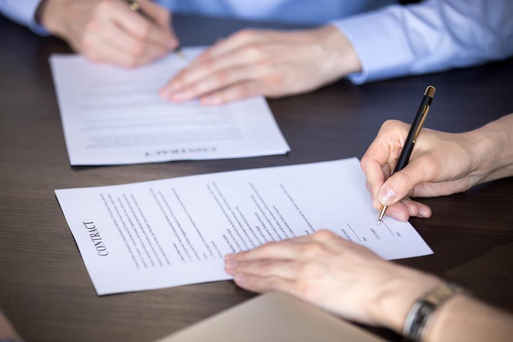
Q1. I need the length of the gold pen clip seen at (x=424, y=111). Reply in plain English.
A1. Along its longest axis, the gold pen clip seen at (x=424, y=111) measures 5.1 cm.

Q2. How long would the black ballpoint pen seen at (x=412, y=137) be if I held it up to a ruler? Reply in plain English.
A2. Taking its longest dimension, the black ballpoint pen seen at (x=412, y=137) measures about 12.6 cm.

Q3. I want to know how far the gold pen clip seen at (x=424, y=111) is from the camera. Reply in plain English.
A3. The camera sees the gold pen clip seen at (x=424, y=111) at a depth of 76.2 cm.

